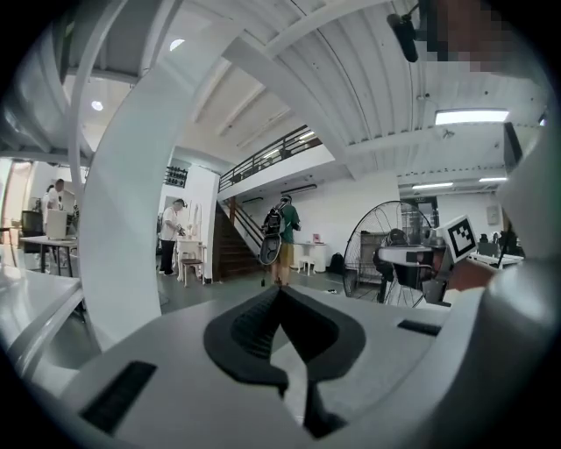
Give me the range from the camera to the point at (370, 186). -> 287.5 centimeters, roughly.
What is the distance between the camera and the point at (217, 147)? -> I'd estimate 587.0 centimeters.
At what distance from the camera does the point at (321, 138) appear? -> 175.1 centimeters from the camera.
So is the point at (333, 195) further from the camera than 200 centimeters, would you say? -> yes
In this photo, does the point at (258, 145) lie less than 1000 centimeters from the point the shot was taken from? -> yes
